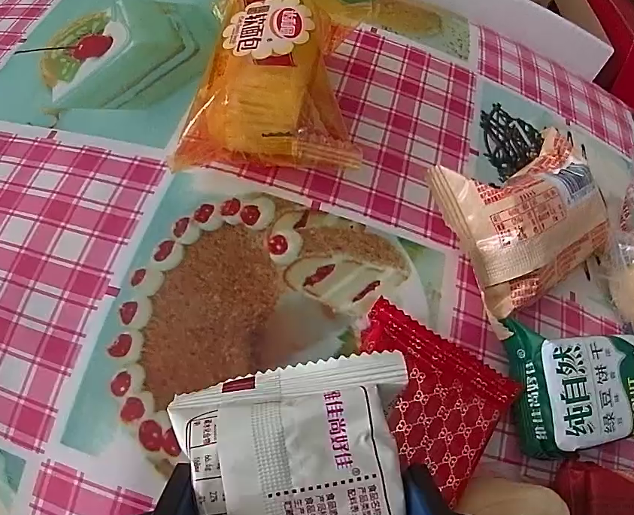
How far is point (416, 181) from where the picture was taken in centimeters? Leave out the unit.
20.1

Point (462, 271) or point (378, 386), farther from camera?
point (462, 271)

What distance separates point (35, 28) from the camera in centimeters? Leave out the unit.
20.6

